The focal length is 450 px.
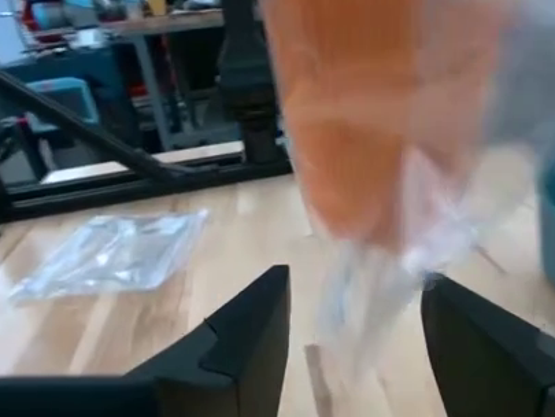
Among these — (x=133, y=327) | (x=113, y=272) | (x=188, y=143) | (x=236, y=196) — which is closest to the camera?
(x=133, y=327)

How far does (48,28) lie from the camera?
2194 millimetres

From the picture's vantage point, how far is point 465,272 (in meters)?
0.367

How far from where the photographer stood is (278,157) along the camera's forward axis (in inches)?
23.84

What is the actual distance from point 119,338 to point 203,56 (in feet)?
9.804

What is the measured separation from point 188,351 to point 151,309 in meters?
0.349

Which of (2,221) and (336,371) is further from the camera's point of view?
(2,221)

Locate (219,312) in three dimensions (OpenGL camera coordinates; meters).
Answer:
(-0.010, -0.018, -0.080)

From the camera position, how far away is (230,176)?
23.74 inches

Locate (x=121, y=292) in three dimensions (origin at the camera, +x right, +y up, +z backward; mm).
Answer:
(-143, -78, -424)

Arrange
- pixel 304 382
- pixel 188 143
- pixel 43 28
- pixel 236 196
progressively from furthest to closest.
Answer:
pixel 188 143 → pixel 43 28 → pixel 236 196 → pixel 304 382

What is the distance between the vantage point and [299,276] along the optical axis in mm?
403

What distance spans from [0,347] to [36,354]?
0.130ft

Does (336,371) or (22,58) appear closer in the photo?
(336,371)

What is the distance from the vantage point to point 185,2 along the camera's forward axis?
2.292m

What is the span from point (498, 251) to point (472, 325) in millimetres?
350

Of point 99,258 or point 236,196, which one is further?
point 236,196

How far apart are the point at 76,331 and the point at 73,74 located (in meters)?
2.103

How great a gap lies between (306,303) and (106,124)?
222.5 centimetres

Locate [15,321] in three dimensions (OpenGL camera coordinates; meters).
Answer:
(-0.229, -0.099, -0.410)

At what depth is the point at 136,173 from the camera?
60.6 cm

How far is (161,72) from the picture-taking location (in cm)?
248.4

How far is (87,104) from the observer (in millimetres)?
2219
